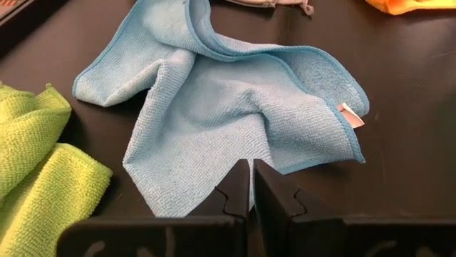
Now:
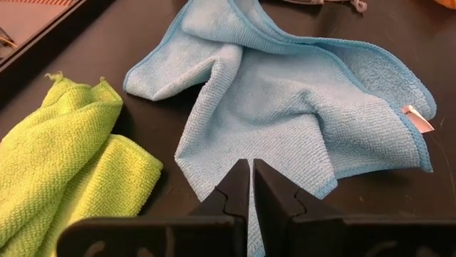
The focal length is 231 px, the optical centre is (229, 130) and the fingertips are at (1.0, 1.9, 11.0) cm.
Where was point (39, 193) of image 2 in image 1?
out of view
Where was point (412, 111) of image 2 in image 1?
[346, 108]
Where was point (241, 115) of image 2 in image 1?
[193, 117]
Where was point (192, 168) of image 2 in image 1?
[140, 173]
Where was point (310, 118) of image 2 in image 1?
[255, 117]
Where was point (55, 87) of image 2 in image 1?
out of view
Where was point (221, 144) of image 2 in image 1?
[172, 147]
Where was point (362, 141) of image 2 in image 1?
[302, 137]
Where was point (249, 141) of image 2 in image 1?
[197, 143]
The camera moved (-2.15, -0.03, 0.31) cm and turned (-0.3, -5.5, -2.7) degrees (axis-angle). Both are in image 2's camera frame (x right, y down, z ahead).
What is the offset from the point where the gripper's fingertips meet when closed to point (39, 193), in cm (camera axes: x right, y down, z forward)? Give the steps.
Match in image 1: out of view, so can't triangulate
Depth by eye ≈ 15.0 cm
Right of the camera ≈ -12.5 cm
Down from the camera ≈ 4.1 cm
Offset = (right, down, depth) - fingertips = (-12.5, 4.1, 15.0) - (1.0, 1.9, 11.0) = (-13.5, 2.2, 4.0) cm
Would closing now pinch that exact spot? no
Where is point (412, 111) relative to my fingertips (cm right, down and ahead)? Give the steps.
Match in image 1: (346, 108)
Lens distortion: small
With the camera's turn undone = (346, 108) rotated by (0.3, 5.5, 2.7) degrees = (376, 112)
Parallax in x = 376 - 412 = -36 px
Pixels from centre = 376 - 229 = 147 px
Depth = (focal length × move right - pixels from centre × move ahead) / parallax = (231 × (-2.15) - 147 × 0.31) / (-36) = (-496.65 - 45.57) / (-36) = -542.22 / (-36) = 15.1 cm
Right of the camera = (x - centre x) × depth / focal length = (412 - 229) × 15.1 / 231 = 12.0 cm
Down from the camera = (y - centre y) × depth / focal length = (111 - 130) × 15.1 / 231 = -1.2 cm
Offset = (right, down, depth) - fingertips = (12.0, -1.2, 15.1) - (1.0, 1.9, 11.0) = (11.0, -3.1, 4.1) cm
Would closing now pinch that exact spot? no
